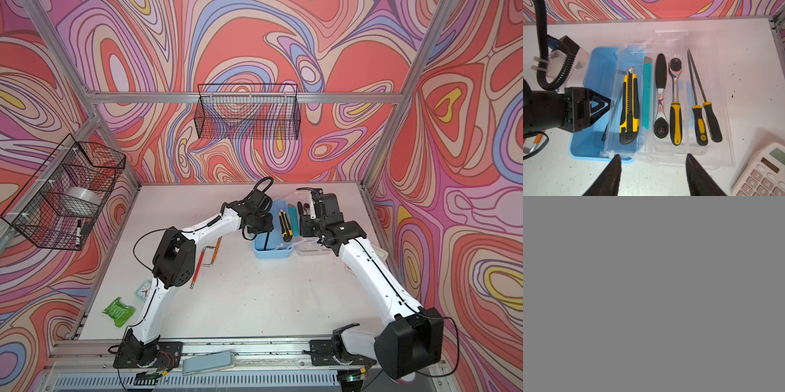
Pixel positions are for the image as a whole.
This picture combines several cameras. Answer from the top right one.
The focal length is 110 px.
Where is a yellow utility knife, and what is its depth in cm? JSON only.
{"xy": [630, 109], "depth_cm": 23.3}
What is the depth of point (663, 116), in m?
0.186
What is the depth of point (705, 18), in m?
0.403
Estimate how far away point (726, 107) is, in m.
0.292
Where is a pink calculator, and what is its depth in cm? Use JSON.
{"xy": [779, 171], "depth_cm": 22.5}
